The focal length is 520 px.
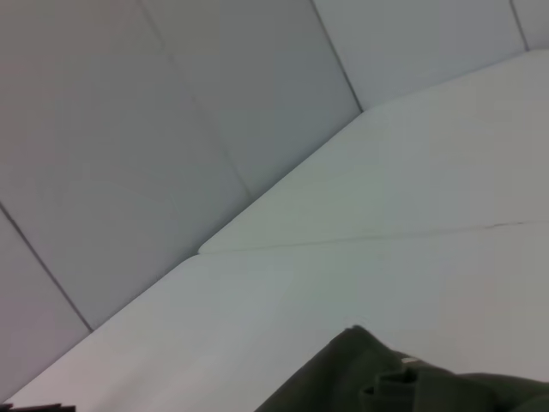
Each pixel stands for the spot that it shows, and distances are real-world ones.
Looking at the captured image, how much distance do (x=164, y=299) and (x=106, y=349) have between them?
10.7cm

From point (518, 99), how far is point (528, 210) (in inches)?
13.88

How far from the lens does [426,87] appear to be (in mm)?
1136

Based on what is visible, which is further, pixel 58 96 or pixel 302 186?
pixel 302 186

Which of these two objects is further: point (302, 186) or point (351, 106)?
point (351, 106)

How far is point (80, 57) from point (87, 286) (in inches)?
14.45

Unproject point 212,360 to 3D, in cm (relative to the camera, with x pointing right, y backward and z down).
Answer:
(-6.8, -53.2, 15.6)

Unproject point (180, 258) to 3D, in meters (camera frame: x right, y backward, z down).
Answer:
(-0.177, -0.933, 0.092)

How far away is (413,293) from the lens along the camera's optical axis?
0.449 metres

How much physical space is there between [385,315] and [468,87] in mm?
663

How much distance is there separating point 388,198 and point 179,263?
16.64 inches

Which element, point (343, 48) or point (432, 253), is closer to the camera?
point (432, 253)

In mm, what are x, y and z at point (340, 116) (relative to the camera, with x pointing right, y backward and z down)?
(146, -1231, -216)

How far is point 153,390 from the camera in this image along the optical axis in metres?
0.543

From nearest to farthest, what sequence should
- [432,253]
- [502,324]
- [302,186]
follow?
[502,324] < [432,253] < [302,186]

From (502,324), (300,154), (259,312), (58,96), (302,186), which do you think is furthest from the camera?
(300,154)

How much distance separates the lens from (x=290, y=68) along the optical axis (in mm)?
1137

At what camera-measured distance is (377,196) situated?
71.0 cm

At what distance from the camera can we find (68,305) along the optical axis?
806 mm

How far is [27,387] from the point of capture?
0.746m

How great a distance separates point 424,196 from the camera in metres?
0.627

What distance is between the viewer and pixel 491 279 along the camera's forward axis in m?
0.411

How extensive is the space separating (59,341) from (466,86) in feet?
2.725
